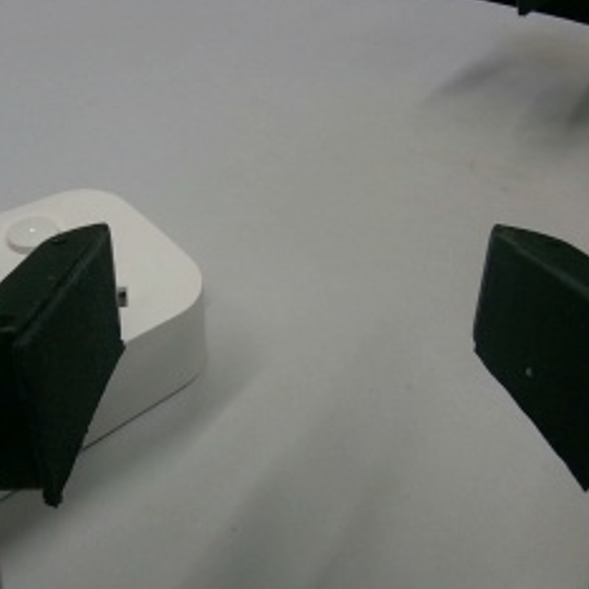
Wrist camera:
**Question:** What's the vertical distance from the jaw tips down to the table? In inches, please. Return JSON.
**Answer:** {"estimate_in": 2.2}

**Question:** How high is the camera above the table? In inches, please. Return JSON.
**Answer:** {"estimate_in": 5.2}

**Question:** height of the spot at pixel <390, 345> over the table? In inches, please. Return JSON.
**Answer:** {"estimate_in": 0.0}

